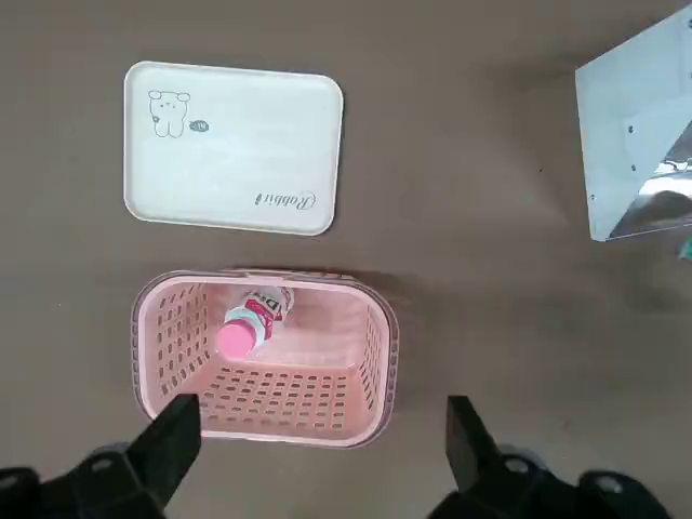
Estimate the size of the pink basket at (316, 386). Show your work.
Real size ≈ 29.7 cm
Edges: (132, 347), (395, 365)
Apparent size = √((395 - 132)² + (365 - 347)²) = 264 px
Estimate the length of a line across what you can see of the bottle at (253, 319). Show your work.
Real size ≈ 5.0 cm
Edges: (238, 305), (270, 336)
Apparent size = √((270 - 238)² + (336 - 305)²) = 45 px
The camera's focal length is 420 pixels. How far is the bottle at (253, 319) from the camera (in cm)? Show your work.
Depth = focal length · real size / apparent size = 420 · 5.0 / 45 = 46.7 cm
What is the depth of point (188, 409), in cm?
13.3
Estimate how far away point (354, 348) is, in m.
0.64
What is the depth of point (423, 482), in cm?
67.9
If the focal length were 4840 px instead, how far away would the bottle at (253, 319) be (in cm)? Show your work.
Depth = focal length · real size / apparent size = 4840 · 5.0 / 45 = 537.8 cm
